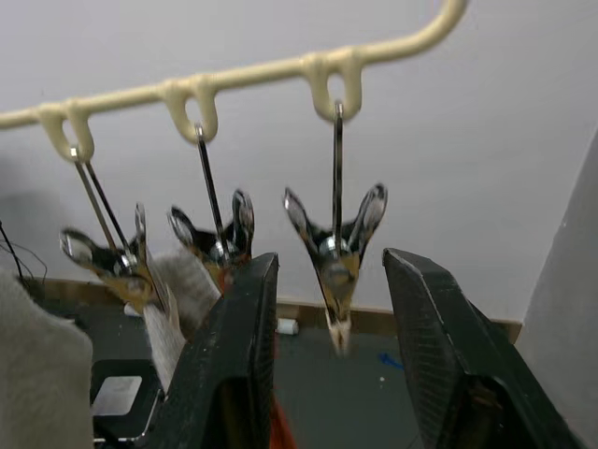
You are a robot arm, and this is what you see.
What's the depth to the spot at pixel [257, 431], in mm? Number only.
66

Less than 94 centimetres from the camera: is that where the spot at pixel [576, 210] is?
Yes

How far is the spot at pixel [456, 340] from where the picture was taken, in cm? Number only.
6.5

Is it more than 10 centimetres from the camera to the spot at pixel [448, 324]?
No

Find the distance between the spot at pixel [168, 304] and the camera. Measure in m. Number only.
0.170

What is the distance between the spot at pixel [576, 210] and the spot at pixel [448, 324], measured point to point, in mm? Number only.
854

